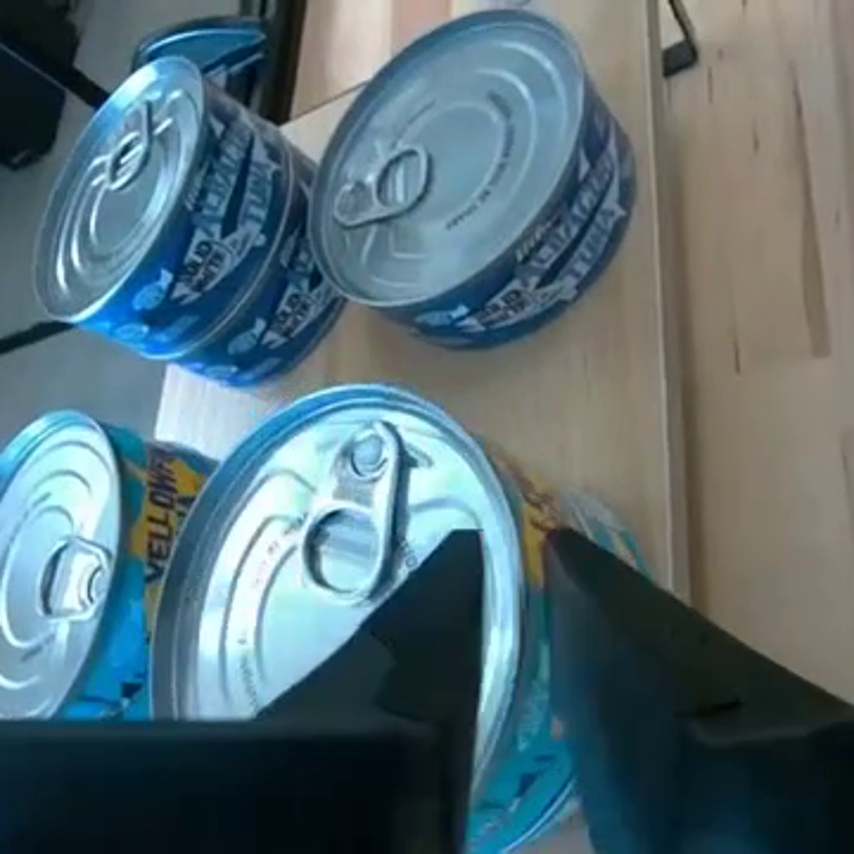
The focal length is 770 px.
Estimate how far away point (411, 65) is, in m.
0.213
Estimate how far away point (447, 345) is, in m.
0.214
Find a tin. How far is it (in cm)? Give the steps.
Pixel: (475, 186)
Opposite edges: (351, 298), (592, 84)
Size in pixels = √((592 - 351)² + (298 - 84)²) = 322 px
Physical size ≈ 7.8 cm
Distance from the camera = focal length × physical size / size in pixels = 770 × 7.8 / 322 = 18.7 cm
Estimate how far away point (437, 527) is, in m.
0.123
